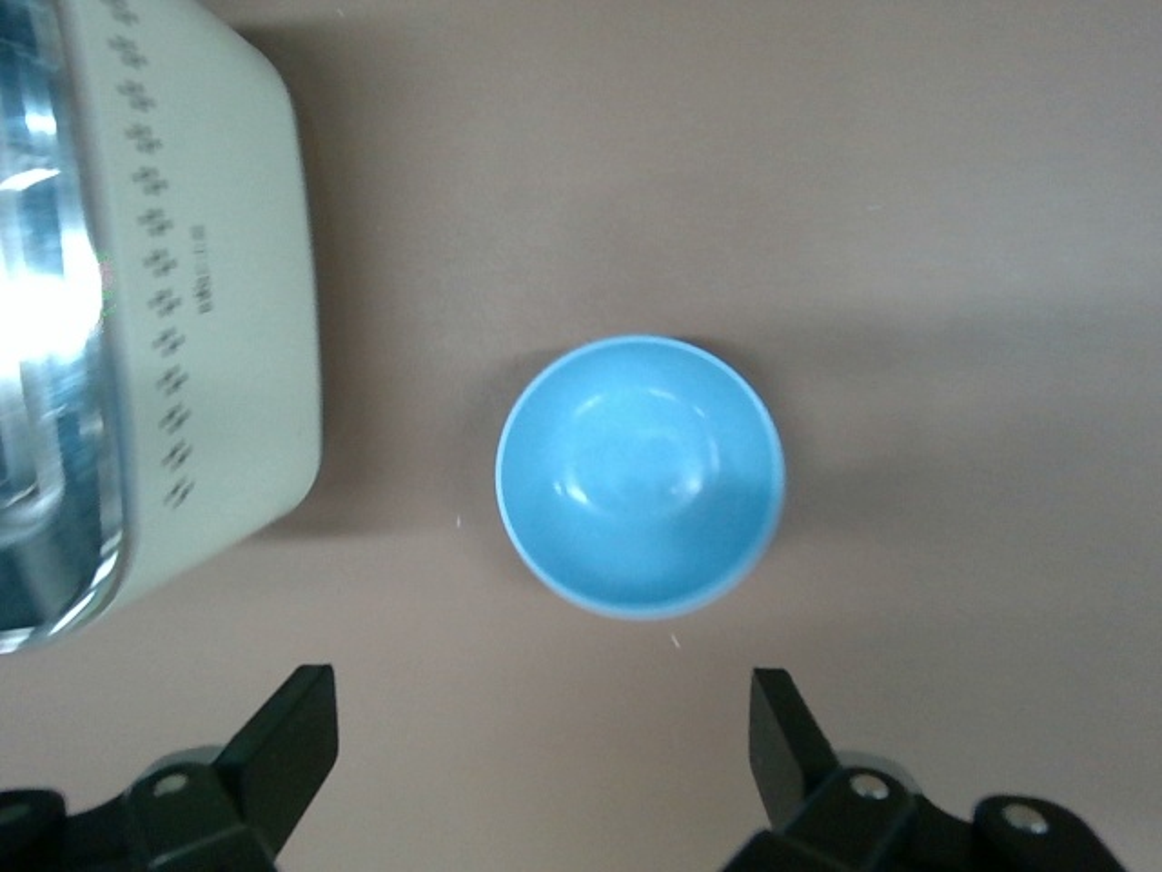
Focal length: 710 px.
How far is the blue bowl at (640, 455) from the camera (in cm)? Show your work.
True size ≈ 13.7 cm
Opposite edges: (496, 477), (783, 477)
Apparent size = 783 - 496 = 287 px
Distance = focal length · true size / apparent size = 710 · 13.7 / 287 = 33.9 cm
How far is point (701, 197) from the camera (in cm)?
35.6
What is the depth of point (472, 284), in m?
0.37
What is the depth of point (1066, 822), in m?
0.10
